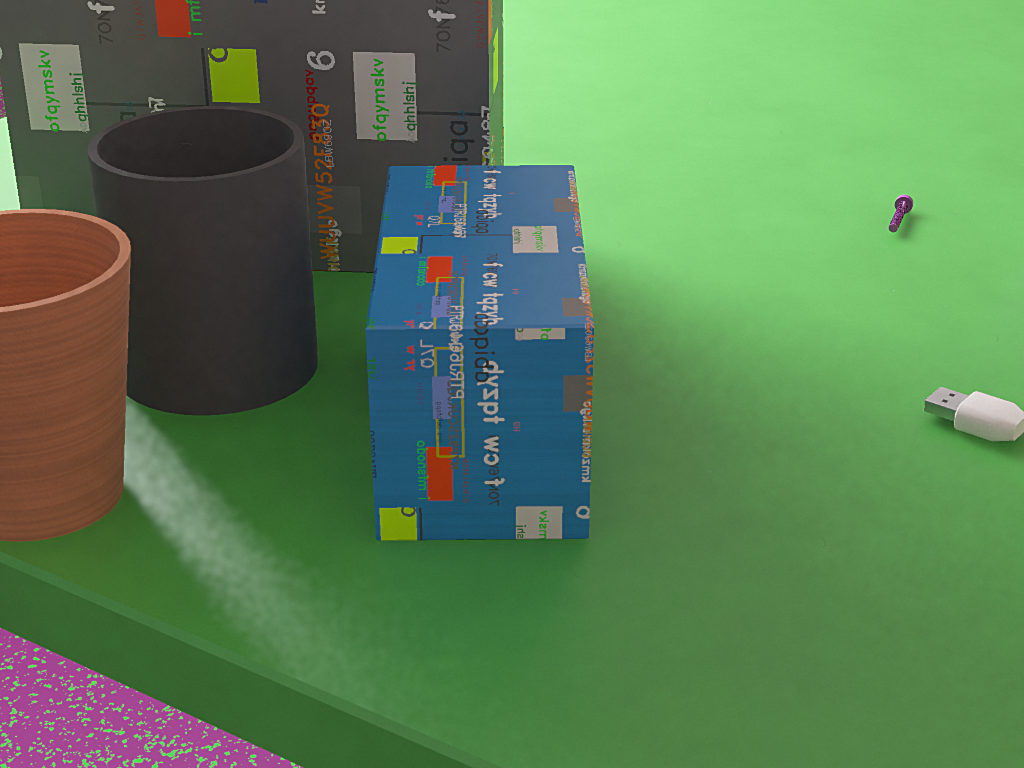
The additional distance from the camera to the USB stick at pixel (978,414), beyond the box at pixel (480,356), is 0.078 metres.
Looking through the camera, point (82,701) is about 1.383 metres away.
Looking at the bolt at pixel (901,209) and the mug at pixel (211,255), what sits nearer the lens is the mug.
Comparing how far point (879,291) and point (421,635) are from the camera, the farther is point (879,291).
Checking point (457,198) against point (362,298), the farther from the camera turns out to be point (362,298).
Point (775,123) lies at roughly 0.819 metres from the camera.
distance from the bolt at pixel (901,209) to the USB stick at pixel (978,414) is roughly 0.180 metres
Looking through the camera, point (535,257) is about 0.508 metres away.
